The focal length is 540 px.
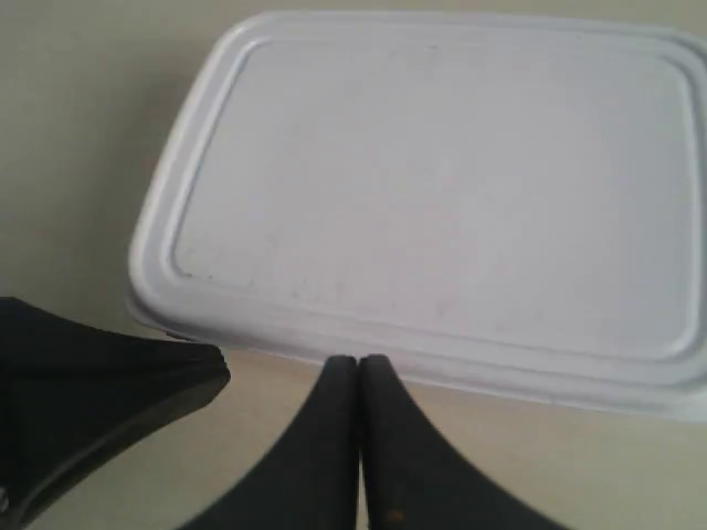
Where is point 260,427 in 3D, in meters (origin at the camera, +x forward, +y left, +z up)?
(0.221, 0.037, -0.075)

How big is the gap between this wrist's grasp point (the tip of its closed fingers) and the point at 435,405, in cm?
10.5

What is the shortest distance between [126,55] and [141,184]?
99 mm

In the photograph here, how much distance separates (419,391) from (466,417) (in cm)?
2.1

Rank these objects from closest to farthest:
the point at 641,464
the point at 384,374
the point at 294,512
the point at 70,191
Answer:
the point at 294,512
the point at 384,374
the point at 641,464
the point at 70,191

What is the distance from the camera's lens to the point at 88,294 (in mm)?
262

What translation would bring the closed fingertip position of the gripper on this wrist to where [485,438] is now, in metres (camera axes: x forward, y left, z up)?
(0.087, -0.049, -0.040)

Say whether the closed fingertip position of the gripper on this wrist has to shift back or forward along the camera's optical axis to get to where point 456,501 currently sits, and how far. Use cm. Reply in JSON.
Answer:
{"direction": "back", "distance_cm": 5.4}

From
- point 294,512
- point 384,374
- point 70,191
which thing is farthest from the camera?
point 70,191

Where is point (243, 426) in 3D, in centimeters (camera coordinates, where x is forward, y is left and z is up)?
(22.3, 4.4, -7.5)

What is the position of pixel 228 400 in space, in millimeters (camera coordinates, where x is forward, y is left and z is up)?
(229, 52, -66)

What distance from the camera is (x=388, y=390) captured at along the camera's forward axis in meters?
0.10

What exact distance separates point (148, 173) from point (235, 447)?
0.497 feet

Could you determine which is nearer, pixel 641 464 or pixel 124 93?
pixel 641 464

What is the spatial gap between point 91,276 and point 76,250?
0.02 meters

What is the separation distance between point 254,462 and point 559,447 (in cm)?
11.6

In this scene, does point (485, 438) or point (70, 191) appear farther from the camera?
point (70, 191)

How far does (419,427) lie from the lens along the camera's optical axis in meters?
0.09

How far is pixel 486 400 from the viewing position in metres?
0.21

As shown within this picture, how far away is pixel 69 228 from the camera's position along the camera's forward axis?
28.1 centimetres

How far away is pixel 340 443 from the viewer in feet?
0.27

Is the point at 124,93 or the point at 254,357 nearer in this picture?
the point at 254,357

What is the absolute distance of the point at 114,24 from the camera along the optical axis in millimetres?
347

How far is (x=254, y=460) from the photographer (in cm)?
21.7

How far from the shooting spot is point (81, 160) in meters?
0.30

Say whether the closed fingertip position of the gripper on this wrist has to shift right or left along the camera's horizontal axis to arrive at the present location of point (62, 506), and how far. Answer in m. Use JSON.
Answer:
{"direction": "left", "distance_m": 0.116}
